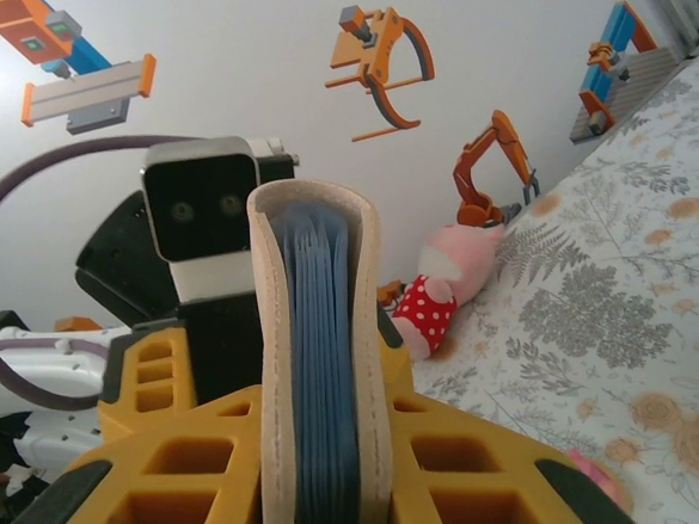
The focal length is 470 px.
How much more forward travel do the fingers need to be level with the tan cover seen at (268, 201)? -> About 13 mm, forward only.
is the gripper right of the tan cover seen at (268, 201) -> Yes
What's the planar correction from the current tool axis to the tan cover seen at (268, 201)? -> Go 10 mm left and 39 mm up.
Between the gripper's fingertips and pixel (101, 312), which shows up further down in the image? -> The gripper's fingertips are further down in the image.
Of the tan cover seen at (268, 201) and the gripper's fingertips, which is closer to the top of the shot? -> The tan cover seen at (268, 201) is closer to the top edge than the gripper's fingertips.
